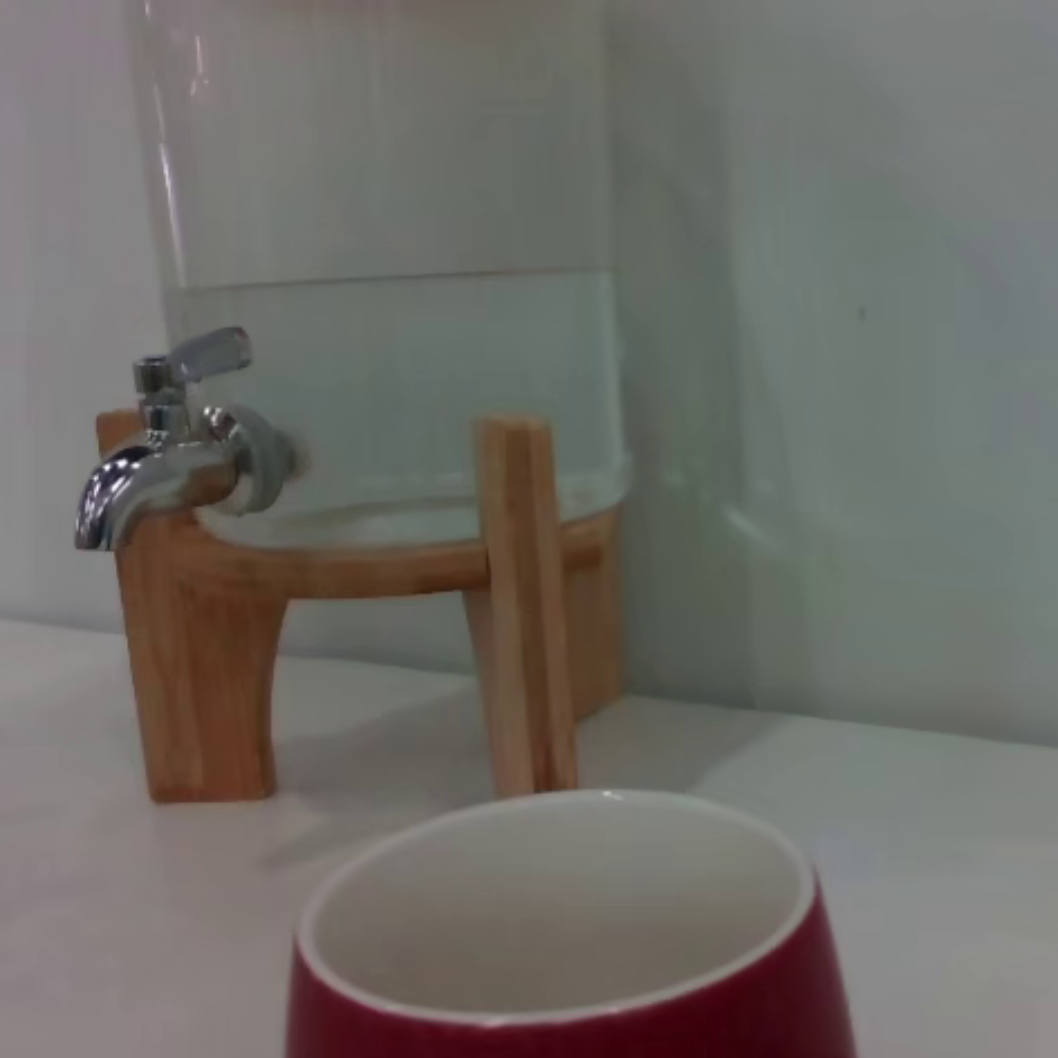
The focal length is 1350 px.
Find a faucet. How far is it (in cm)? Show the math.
Location: (169, 449)
Endpoints: (148, 359), (187, 504)
Size in the image = √((187 - 148)² + (504 - 359)²) = 150 px
Physical size ≈ 4.3 cm
Distance = focal length × physical size / size in the image = 1350 × 4.3 / 150 = 38.7 cm
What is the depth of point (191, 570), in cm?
43.8
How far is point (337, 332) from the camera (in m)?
0.413
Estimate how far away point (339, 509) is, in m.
0.428
